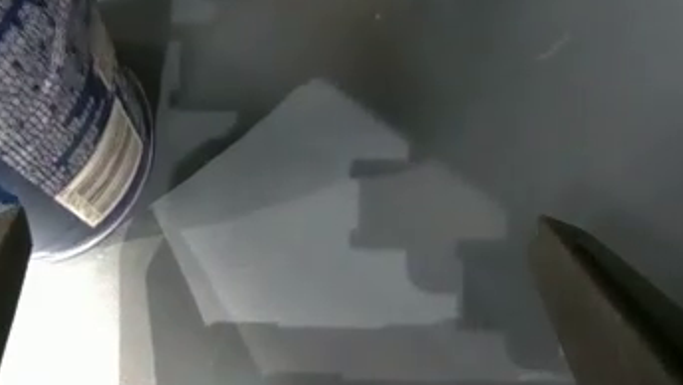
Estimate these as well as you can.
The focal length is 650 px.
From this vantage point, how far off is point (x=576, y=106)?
approx. 206 mm
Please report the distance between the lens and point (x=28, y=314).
approx. 174 mm
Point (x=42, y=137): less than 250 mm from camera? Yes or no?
yes
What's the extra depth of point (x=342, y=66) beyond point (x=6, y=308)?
approx. 99 mm
